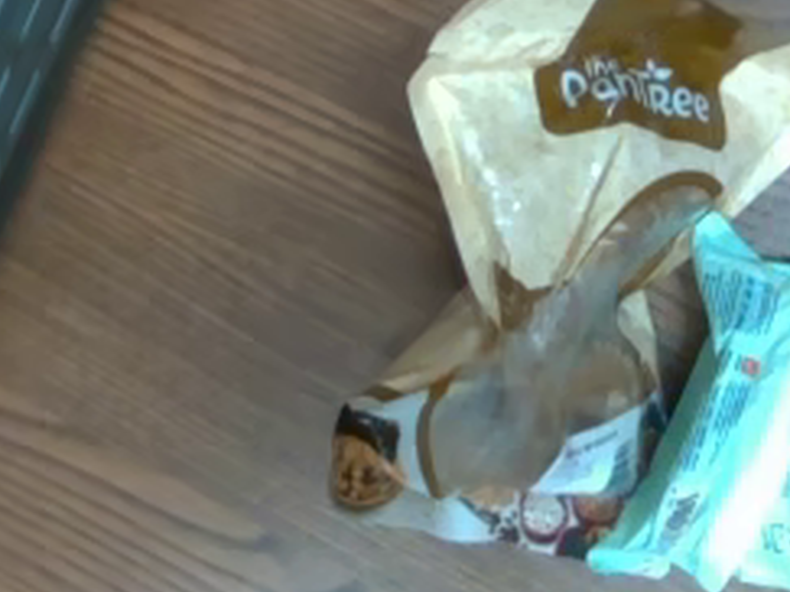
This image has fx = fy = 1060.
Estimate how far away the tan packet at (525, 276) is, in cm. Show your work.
Real span: about 18.5 cm
Opposite edges: (364, 513), (713, 3)
Span in the image = sqrt((713 - 364)^2 + (513 - 3)^2) = 618 px
Depth = focal length * real span / span in the image = 1060 * 18.5 / 618 = 31.7 cm
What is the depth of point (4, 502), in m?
0.429
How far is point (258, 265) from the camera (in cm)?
40.8
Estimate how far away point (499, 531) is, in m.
0.346
